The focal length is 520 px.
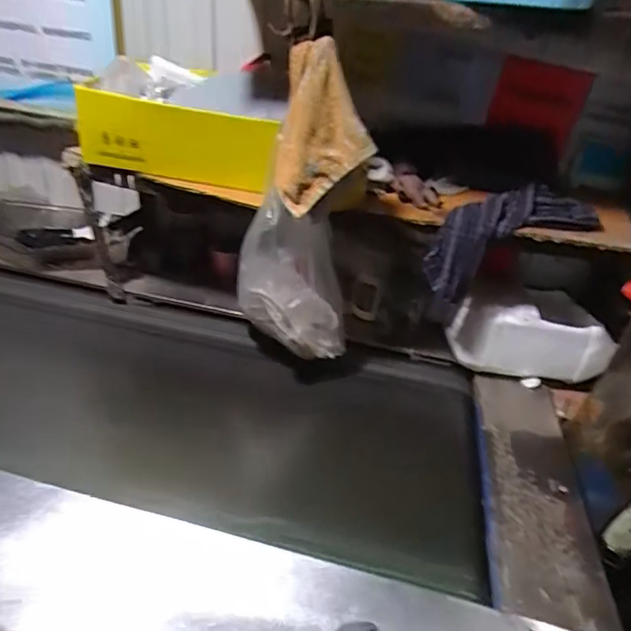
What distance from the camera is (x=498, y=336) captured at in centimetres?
88.5

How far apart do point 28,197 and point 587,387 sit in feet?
4.095

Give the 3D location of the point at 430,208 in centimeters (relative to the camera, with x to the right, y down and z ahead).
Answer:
(19.2, -18.0, 86.5)

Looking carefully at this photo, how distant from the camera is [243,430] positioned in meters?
0.816

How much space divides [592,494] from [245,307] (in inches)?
25.14

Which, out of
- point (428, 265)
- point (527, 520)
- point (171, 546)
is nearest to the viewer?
point (171, 546)

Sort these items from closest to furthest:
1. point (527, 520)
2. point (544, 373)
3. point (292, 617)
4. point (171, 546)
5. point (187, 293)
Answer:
point (292, 617)
point (171, 546)
point (527, 520)
point (544, 373)
point (187, 293)

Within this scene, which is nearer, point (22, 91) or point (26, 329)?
point (26, 329)

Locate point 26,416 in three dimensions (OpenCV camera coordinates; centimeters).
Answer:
(-45.8, 16.0, 81.7)

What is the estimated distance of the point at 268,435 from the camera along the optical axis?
32.30 inches

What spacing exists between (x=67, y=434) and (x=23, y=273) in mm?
441

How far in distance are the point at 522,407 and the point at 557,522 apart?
306 mm

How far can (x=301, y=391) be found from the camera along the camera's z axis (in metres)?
0.854

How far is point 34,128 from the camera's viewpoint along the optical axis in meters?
1.121

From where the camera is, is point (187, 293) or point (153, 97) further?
point (187, 293)

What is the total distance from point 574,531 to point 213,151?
75.5 centimetres

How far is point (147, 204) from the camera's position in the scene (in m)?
1.052

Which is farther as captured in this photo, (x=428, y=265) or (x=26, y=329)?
(x=26, y=329)

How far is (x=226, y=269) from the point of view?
116.7cm

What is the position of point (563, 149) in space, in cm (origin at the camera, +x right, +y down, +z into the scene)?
(47.1, -31.5, 98.0)

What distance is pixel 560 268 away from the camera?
1.044 m

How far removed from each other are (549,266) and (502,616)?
2.322 feet

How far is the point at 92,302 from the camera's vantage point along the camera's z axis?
1.035 m
